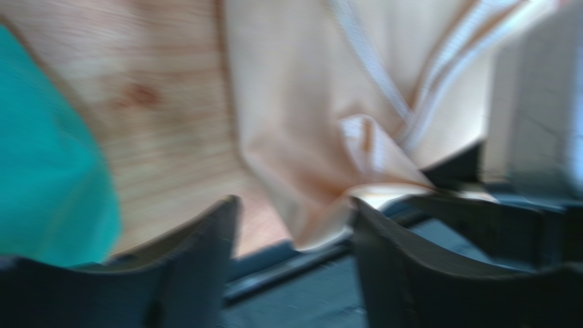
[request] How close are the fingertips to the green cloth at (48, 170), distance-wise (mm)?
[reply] Around 99 mm
